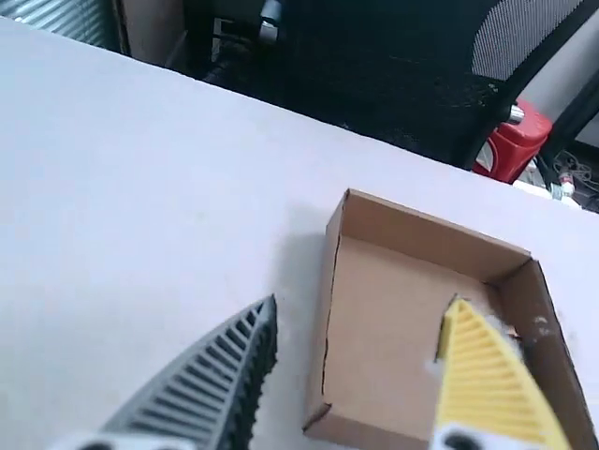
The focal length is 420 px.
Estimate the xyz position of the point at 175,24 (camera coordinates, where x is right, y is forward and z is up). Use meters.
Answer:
(-0.351, 1.185, 0.558)

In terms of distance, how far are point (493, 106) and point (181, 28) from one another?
2.997 ft

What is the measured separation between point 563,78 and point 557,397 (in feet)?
5.495

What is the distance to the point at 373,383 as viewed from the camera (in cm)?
25.1

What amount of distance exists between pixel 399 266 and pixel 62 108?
11.52 inches

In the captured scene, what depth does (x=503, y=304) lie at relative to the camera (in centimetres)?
32.3

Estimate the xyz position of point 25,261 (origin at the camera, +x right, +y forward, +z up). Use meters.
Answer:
(-0.160, 0.246, -0.021)

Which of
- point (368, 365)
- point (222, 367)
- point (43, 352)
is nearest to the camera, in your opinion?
point (222, 367)

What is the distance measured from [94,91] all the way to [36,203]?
0.134 m

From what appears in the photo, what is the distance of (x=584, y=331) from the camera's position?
1.079 ft

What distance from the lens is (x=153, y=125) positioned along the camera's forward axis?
355mm

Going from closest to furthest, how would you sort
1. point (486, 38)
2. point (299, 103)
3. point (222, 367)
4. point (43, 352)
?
point (222, 367) → point (43, 352) → point (486, 38) → point (299, 103)

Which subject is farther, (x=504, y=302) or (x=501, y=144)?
(x=501, y=144)

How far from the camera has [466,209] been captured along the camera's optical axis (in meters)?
0.391

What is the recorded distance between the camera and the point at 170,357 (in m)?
0.232

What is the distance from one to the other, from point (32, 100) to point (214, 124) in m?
0.142

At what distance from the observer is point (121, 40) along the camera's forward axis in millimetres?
886

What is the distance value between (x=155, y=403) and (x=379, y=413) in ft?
0.606

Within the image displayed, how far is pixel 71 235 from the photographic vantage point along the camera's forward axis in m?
0.266

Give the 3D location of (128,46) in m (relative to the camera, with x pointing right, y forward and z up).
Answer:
(-0.381, 0.937, 0.394)

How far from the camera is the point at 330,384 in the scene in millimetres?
243

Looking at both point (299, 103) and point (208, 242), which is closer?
point (208, 242)

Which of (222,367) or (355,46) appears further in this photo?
(355,46)
